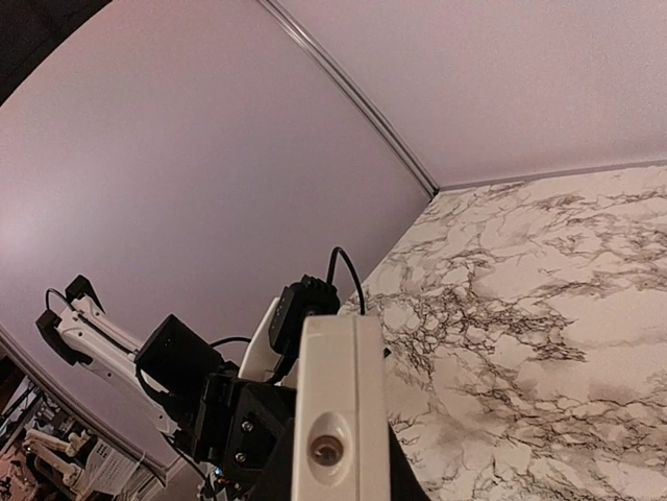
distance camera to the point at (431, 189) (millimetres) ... 937
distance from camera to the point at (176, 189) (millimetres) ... 738
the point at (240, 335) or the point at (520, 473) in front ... point at (520, 473)
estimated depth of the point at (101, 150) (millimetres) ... 674
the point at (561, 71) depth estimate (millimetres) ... 418
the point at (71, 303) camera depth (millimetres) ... 385
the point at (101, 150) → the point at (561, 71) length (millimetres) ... 894
